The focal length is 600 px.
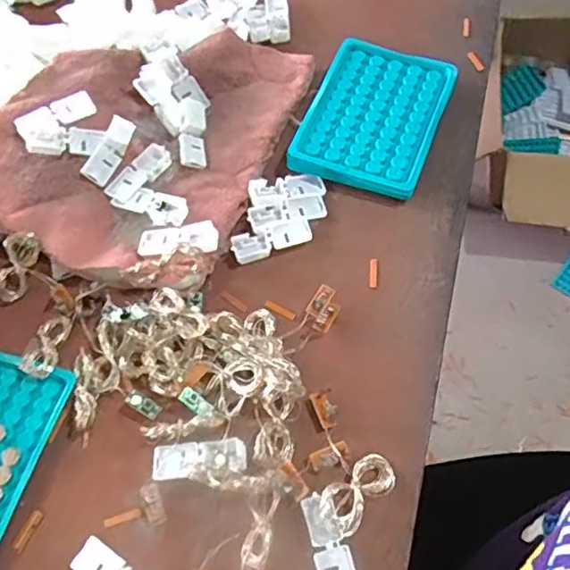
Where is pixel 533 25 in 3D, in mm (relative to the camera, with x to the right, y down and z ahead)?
(529, -552, 1267)

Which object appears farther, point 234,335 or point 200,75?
point 200,75

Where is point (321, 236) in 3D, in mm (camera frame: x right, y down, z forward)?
(26, -35, 424)

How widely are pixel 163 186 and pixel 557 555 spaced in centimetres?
34.4

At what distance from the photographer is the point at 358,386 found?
364 millimetres

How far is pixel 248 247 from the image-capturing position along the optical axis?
423 mm

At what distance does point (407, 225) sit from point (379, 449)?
0.537ft

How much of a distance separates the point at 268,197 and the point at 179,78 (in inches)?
5.05

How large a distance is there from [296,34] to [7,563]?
460 mm

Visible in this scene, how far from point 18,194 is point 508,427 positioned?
3.025 feet

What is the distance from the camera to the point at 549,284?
1.19 meters

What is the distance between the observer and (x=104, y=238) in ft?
1.39

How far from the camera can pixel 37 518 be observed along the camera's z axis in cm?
35.4

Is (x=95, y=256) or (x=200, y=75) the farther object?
(x=200, y=75)

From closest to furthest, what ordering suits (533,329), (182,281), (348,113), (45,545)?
(45,545) → (182,281) → (348,113) → (533,329)

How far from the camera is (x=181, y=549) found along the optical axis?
1.100ft

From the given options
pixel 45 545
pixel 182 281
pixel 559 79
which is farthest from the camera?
pixel 559 79

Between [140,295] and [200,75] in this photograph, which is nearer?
[140,295]

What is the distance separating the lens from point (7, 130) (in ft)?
1.45

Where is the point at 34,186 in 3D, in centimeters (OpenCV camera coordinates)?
(-18.0, -7.1, 42.7)

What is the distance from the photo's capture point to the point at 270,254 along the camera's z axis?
42.0 cm

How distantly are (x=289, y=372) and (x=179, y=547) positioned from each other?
116 millimetres

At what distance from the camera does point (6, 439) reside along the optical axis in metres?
0.37
